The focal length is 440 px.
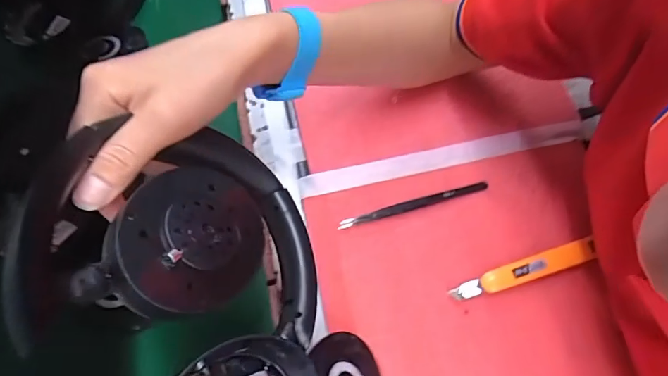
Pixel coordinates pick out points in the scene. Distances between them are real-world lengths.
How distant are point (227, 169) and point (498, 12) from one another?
0.215 m

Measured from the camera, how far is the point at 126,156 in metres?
0.217

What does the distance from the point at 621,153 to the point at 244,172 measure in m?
0.235

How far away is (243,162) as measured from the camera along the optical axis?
0.275 meters

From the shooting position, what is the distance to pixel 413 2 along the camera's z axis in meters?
0.346

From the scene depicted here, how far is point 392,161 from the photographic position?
0.399 m

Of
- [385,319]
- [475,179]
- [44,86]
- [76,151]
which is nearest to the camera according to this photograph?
[76,151]

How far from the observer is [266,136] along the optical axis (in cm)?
41.7

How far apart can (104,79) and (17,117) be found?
28.0 cm

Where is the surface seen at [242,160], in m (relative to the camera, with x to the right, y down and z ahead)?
(-0.057, -0.017, 0.275)

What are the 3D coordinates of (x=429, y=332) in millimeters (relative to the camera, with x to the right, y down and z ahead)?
(75, 113, 345)

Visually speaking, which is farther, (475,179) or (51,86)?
(51,86)

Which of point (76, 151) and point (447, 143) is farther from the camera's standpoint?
point (447, 143)

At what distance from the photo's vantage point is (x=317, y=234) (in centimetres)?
37.3

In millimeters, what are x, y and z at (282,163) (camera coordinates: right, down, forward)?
(-48, -23, 411)

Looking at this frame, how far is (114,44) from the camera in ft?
1.475

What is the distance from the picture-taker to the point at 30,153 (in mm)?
380

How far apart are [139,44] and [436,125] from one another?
31.0 cm

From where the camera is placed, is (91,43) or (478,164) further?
(91,43)

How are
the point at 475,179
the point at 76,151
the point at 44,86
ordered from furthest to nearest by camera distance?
1. the point at 44,86
2. the point at 475,179
3. the point at 76,151

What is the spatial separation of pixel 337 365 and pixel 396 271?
0.362 ft

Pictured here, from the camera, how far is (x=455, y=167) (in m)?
0.400

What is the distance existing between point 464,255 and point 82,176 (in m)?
0.281
